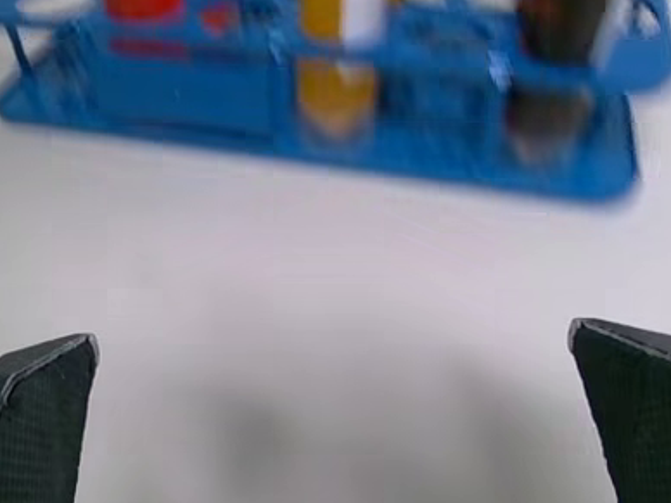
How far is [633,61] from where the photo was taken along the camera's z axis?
0.223m

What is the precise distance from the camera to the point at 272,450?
5.95 inches

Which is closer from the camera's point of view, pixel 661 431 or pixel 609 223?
pixel 661 431

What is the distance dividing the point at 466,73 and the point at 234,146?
84 mm

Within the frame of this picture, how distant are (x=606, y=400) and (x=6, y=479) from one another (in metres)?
0.076

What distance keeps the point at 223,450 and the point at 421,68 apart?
0.134 metres

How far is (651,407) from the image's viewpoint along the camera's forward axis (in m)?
0.084

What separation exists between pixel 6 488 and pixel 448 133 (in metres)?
0.206

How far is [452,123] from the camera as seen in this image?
9.75 inches

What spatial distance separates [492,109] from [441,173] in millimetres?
26

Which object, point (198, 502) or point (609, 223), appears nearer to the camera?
point (198, 502)

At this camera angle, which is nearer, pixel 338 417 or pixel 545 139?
pixel 338 417

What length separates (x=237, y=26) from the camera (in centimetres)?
23.2

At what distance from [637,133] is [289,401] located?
18.6 centimetres

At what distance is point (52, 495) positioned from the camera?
77 mm

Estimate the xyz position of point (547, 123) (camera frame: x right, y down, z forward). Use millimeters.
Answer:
(68, -41, 235)

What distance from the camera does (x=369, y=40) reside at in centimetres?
22.3

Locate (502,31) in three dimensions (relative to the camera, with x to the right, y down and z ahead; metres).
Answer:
(0.054, -0.071, 0.236)

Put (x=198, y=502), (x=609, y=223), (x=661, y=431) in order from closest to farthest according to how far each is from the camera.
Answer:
(x=661, y=431)
(x=198, y=502)
(x=609, y=223)

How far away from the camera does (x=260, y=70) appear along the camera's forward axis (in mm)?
231

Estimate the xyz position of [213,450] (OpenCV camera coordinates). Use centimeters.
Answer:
(-2.7, 4.5, 14.8)

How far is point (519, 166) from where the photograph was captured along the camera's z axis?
0.797ft

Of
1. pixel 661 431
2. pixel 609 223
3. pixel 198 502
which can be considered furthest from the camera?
pixel 609 223
